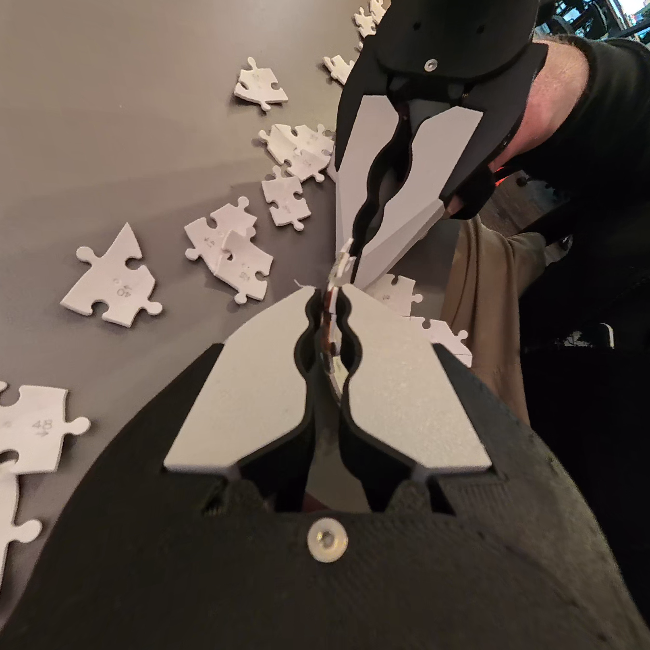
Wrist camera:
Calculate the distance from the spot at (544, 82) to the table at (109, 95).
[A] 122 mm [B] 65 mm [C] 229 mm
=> C
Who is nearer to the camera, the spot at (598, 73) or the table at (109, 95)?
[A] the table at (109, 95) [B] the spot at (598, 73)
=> A
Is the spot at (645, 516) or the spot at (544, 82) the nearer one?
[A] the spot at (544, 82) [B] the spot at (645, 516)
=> A
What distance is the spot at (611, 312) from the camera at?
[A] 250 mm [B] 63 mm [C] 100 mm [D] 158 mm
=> A
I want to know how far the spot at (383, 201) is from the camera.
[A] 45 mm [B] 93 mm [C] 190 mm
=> C
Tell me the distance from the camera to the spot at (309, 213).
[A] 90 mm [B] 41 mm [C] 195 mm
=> C
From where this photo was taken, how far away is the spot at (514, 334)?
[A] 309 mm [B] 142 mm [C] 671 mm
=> A
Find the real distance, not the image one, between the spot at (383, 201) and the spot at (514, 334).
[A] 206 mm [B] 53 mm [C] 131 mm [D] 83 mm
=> A
